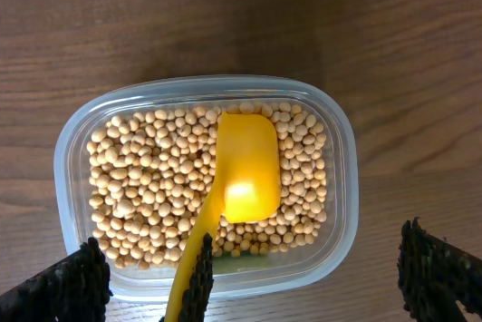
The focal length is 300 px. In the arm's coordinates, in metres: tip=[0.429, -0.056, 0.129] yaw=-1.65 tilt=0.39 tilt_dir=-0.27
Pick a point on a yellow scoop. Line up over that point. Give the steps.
Yellow scoop: at (244, 193)
Spot straight below the gripper: (236, 216)
Error right in the image ≈ 0.004 m
Error up in the image ≈ 0.013 m
Image right, in the arm's axes = (cos(yaw), sin(yaw)) = (cos(-1.65), sin(-1.65)) = (-0.079, -0.997)
Image up, in the arm's axes = (-sin(yaw), cos(yaw)) = (0.997, -0.079)
Move = error right × image right + error up × image up = 0.004 × (-0.079, -0.997) + 0.013 × (0.997, -0.079) = (0.013, -0.005) m
Target = tip + move = (0.429, -0.056) + (0.013, -0.005) = (0.442, -0.061) m
Length of the move = √(0.013² + (-0.005)²) = 0.014 m
Lined up already (within 0.02 m)? 0.014 < 0.02, so yes
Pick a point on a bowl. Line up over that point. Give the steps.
Bowl: at (250, 276)
Spot straight below the gripper: (236, 216)
Error right in the image ≈ 0.009 m
Error up in the image ≈ -0.037 m
Image right, in the arm's axes = (cos(yaw), sin(yaw)) = (cos(-1.65), sin(-1.65)) = (-0.079, -0.997)
Image up, in the arm's axes = (-sin(yaw), cos(yaw)) = (0.997, -0.079)
Move = error right × image right + error up × image up = 0.009 × (-0.079, -0.997) + (-0.037) × (0.997, -0.079) = (-0.038, -0.006) m
Target = tip + move = (0.429, -0.056) + (-0.038, -0.006) = (0.391, -0.062) m
Length of the move = √((-0.038)² + (-0.006)²) = 0.038 m
Lined up already (within 0.02 m)? 0.038 ≥ 0.02, so no
